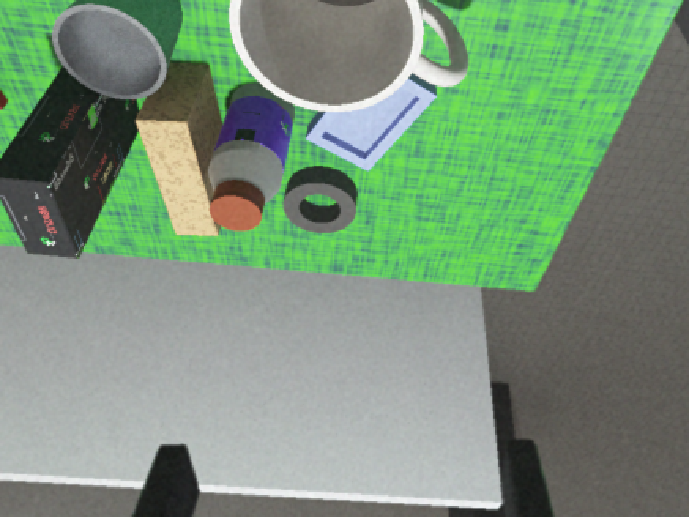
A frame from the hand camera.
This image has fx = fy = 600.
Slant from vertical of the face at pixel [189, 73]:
0°
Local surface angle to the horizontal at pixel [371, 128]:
1°
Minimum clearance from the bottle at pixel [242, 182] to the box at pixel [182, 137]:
0.3 inches
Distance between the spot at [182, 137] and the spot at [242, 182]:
1.9 inches
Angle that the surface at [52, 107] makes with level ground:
90°
